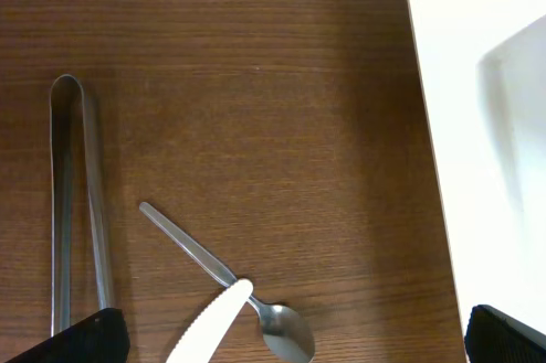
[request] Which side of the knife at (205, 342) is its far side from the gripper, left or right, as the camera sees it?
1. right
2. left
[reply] 2.
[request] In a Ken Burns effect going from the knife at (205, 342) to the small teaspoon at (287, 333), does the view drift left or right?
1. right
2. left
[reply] 1.
